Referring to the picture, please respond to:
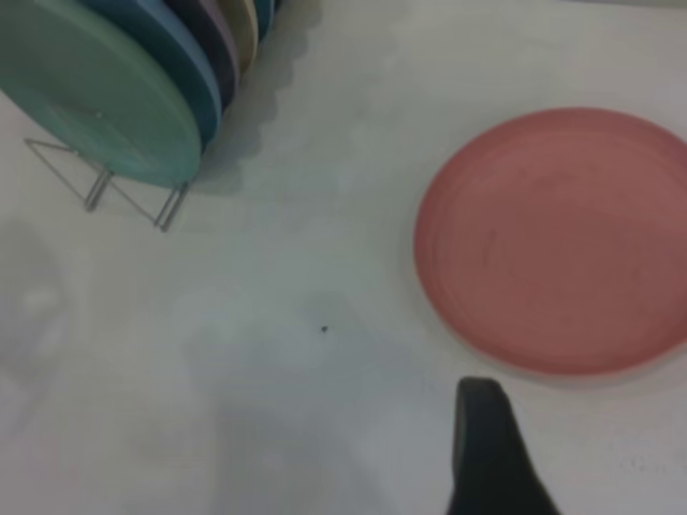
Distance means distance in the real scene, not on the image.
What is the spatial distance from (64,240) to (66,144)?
0.281 ft

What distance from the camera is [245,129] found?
0.58m

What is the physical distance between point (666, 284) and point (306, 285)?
242 mm

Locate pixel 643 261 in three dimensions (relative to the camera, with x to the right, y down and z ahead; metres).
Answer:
(0.197, -0.001, 0.424)

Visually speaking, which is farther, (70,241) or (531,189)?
(70,241)

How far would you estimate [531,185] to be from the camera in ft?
1.55

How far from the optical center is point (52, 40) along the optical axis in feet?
1.45

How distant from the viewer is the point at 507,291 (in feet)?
1.45

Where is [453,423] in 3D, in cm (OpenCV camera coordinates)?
(7.3, 10.2, 41.6)

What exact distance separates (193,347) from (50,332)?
5.29 inches

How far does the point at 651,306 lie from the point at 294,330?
9.34 inches

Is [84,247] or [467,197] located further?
[84,247]

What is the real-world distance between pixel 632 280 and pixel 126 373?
14.44 inches

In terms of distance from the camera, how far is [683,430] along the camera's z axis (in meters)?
0.38

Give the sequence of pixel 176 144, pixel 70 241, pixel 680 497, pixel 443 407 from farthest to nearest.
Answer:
1. pixel 70 241
2. pixel 176 144
3. pixel 443 407
4. pixel 680 497

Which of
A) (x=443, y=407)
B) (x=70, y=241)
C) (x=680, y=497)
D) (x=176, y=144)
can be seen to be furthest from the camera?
(x=70, y=241)

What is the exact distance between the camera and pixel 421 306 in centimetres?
45.7

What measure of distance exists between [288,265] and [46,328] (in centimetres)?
21.2

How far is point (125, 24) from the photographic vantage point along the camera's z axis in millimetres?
433

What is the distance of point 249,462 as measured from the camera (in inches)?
17.41

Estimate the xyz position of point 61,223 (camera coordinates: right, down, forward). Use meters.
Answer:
(-0.248, -0.035, 0.592)

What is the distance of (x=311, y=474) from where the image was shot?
0.43m

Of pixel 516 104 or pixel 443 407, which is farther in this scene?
pixel 516 104
